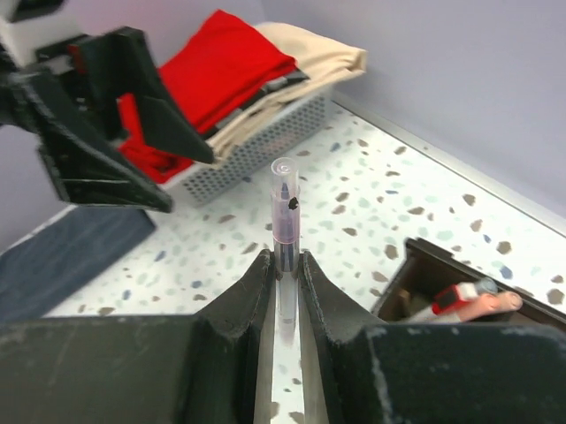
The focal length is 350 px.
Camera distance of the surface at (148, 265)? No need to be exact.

Approximately 53 cm.

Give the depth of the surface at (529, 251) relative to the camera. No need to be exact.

The depth is 40 cm.

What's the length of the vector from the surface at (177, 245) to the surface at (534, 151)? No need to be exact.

Around 49 cm, point to point.

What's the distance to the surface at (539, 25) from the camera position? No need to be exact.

Around 30 cm.

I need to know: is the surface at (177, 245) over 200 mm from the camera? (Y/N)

Y.

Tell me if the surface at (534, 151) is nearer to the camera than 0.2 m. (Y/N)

N.

